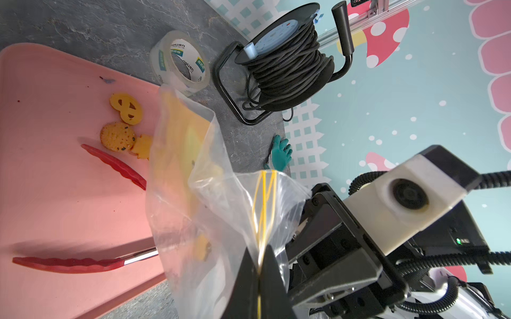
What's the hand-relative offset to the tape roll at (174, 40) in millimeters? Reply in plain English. Travel 151 millimetres left, 116 millimetres up and 316 millimetres forward.
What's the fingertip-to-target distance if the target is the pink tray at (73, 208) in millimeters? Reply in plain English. The pink tray is 254 millimetres away.
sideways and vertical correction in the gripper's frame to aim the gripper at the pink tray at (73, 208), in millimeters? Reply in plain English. To center the pink tray at (73, 208) on the tool axis, the gripper moves 223 millimetres left and 65 millimetres down.
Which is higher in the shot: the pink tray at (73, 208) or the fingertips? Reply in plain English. The pink tray at (73, 208) is higher in the shot.
